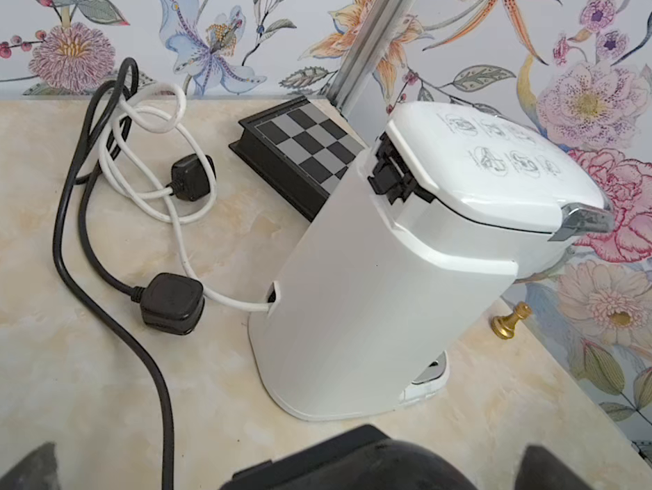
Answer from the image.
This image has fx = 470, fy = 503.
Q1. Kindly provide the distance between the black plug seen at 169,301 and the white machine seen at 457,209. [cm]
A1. Somewhere around 22.0 centimeters.

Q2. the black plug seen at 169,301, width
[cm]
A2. roughly 5.4 centimeters

